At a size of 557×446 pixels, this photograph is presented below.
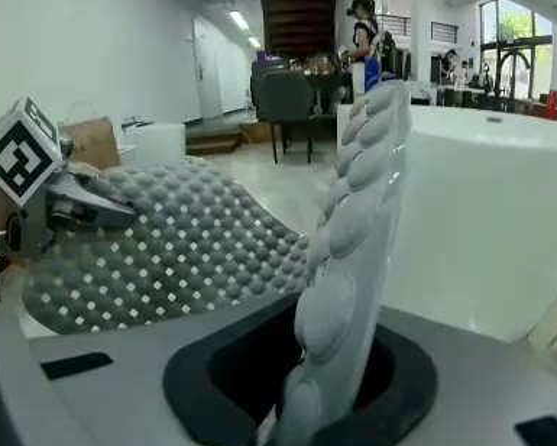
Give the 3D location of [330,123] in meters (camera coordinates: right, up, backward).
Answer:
(0.667, 1.288, -2.610)

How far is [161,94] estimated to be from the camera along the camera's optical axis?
96.18 inches

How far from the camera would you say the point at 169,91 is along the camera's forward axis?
8.556ft

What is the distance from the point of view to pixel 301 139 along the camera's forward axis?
8.880ft

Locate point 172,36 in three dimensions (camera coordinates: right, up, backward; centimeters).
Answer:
(-163.1, 257.4, -237.1)

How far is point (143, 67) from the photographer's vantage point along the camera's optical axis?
202.6 centimetres

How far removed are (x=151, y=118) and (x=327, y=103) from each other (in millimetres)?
2274

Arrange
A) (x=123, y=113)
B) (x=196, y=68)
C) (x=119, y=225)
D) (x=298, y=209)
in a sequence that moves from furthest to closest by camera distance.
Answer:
(x=196, y=68) → (x=123, y=113) → (x=298, y=209) → (x=119, y=225)

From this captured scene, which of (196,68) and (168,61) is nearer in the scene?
(168,61)

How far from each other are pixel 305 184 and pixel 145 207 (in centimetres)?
129.1

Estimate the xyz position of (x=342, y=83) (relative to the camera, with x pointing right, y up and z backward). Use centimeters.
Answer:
(66.3, 149.5, -199.0)

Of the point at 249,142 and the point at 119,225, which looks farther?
the point at 249,142

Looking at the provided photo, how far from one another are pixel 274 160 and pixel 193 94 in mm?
2335

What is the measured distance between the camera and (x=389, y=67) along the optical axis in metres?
1.578

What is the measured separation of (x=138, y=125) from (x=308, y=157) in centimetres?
178.4

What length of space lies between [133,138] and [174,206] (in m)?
2.191

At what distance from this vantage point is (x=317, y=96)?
7.711 feet

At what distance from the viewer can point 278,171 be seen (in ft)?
5.835

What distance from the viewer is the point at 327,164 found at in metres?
1.821

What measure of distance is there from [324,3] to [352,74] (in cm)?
196.4

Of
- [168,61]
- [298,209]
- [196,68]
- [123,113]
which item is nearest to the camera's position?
[298,209]

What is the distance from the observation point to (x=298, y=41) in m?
3.201
